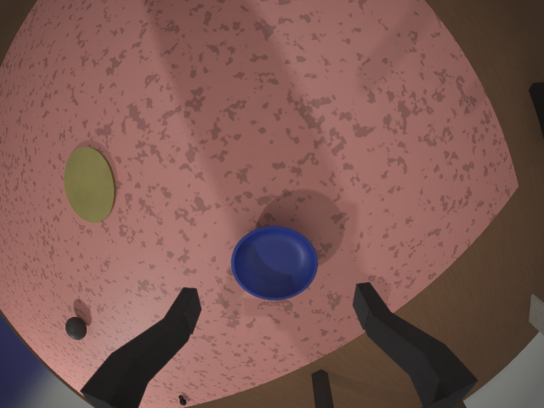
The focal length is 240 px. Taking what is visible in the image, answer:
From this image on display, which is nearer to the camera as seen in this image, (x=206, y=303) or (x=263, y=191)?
(x=263, y=191)

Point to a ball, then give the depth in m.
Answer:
(76,328), 0.243 m

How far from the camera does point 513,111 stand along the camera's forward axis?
2.712 feet

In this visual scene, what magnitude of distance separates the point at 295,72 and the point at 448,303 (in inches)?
68.05

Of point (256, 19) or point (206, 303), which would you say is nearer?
point (256, 19)

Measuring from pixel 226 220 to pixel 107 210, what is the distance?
13.6 cm

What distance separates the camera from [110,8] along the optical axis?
0.505ft

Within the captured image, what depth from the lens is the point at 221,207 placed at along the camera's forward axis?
213mm

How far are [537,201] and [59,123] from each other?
95.36 inches

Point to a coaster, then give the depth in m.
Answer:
(90,184), 0.205 m

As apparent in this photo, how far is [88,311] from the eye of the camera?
264 millimetres

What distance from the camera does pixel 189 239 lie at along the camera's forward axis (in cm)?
22.3

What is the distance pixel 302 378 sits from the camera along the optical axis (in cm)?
136.0

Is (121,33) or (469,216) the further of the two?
(469,216)

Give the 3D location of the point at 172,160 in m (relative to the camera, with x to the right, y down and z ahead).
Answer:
(-0.092, -0.040, 0.202)

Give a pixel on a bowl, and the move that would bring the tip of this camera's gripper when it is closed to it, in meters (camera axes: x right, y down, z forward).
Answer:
(274, 263), offset (-0.001, -0.003, 0.084)

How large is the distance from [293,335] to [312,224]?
0.146 metres

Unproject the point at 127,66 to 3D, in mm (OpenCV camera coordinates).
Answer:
(-145, -137, 176)

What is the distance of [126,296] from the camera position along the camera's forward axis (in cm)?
24.8

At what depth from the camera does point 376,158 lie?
198 mm
